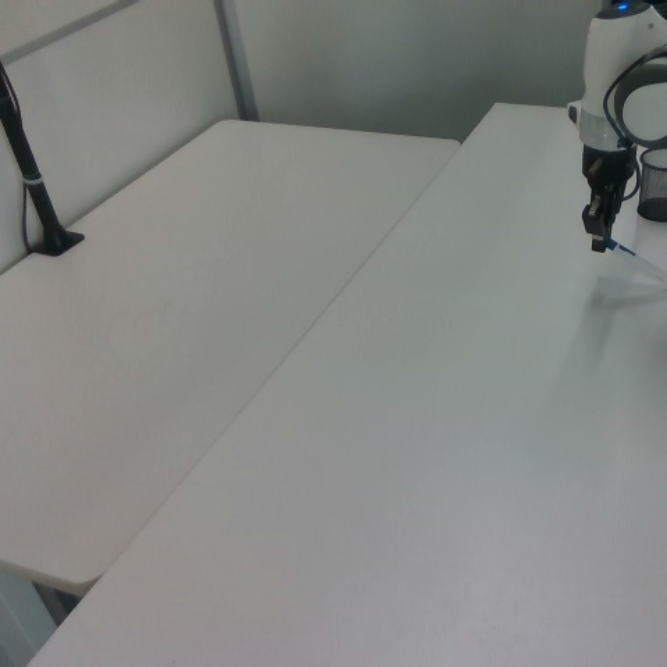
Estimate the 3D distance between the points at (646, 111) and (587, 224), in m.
0.25
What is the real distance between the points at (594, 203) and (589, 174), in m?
0.04
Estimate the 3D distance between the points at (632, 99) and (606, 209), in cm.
24.6
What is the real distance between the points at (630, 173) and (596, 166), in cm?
5.0
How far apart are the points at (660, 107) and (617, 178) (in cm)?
20.3
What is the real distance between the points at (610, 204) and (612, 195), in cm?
1.5
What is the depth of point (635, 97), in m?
0.99
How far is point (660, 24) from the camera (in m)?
1.05
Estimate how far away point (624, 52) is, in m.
1.06
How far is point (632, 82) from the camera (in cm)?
99.5
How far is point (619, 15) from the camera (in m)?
1.04
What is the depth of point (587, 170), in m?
1.19
